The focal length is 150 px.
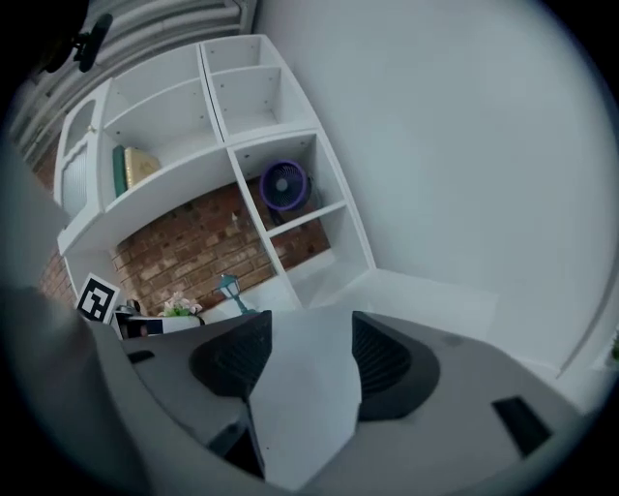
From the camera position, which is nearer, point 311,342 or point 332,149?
point 311,342

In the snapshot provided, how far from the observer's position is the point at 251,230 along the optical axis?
64.1 centimetres

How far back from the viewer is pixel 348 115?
0.36 m

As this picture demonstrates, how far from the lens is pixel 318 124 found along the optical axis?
39.1 cm

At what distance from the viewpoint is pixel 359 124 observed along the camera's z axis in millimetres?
347

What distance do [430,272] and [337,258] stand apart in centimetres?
38.7

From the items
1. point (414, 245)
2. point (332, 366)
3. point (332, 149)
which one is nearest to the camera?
point (332, 366)

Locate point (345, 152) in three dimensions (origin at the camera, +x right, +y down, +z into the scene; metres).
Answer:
(0.116, -0.304, 0.431)

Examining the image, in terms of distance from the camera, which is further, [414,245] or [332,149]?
[332,149]

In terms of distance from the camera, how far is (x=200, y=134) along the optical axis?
0.46m

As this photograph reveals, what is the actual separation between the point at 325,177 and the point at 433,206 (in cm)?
33.2

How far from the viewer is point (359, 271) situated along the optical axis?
0.51 metres

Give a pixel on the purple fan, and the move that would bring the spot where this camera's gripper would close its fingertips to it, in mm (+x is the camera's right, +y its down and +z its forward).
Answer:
(282, 184), offset (-75, -230, 305)

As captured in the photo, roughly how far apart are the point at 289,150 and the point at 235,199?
0.33 m

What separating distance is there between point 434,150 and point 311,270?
1.939ft

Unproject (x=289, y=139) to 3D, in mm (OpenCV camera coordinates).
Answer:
(-62, -311, 375)

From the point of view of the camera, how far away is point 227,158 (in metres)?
0.36

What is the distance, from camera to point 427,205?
297 millimetres
